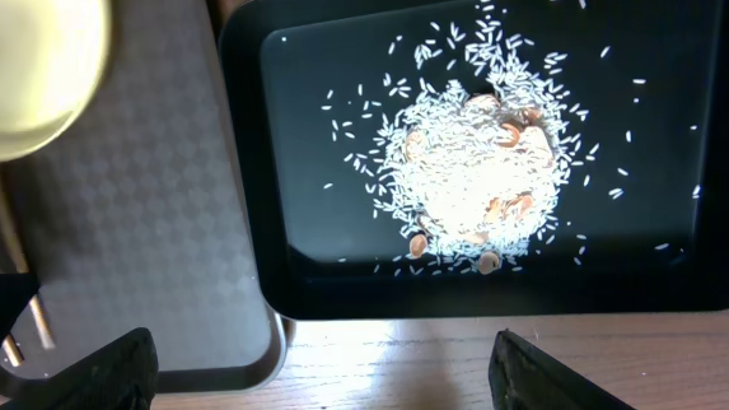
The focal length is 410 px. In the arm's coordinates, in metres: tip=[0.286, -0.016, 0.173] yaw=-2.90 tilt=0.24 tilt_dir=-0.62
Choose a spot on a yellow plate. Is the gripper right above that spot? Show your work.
Yellow plate: pixel (12, 43)
Where the gripper would land: (363, 201)
Gap right in the picture ≈ -0.247 m
Gap up in the picture ≈ 0.101 m
Picture right, in the arm's axes = (cos(yaw), sin(yaw)) = (cos(-2.90), sin(-2.90)) = (-0.971, -0.239)
Picture up, in the arm's axes = (-sin(yaw), cos(yaw)) = (0.239, -0.971)
Move = gap right · picture right + gap up · picture up = -0.247 · (-0.971, -0.239) + 0.101 · (0.239, -0.971) = (0.264, -0.039) m
New position = tip + move = (0.286, -0.016) + (0.264, -0.039) = (0.550, -0.055) m
Length of the move = √(0.264² + (-0.039)²) = 0.267 m
Lined up (within 0.02 m)? 0.267 ≥ 0.02, so no
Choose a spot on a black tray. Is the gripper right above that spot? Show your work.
Black tray: pixel (305, 40)
Where the gripper would land: (363, 201)
Gap right in the picture ≈ -0.038 m
Gap up in the picture ≈ 0.099 m
Picture right, in the arm's axes = (cos(yaw), sin(yaw)) = (cos(-2.90), sin(-2.90)) = (-0.971, -0.239)
Picture up, in the arm's axes = (-sin(yaw), cos(yaw)) = (0.239, -0.971)
Move = gap right · picture right + gap up · picture up = -0.038 · (-0.971, -0.239) + 0.099 · (0.239, -0.971) = (0.061, -0.087) m
New position = tip + move = (0.286, -0.016) + (0.061, -0.087) = (0.347, -0.103) m
Length of the move = √(0.061² + (-0.087)²) = 0.106 m
Lined up (within 0.02 m)? 0.106 ≥ 0.02, so no
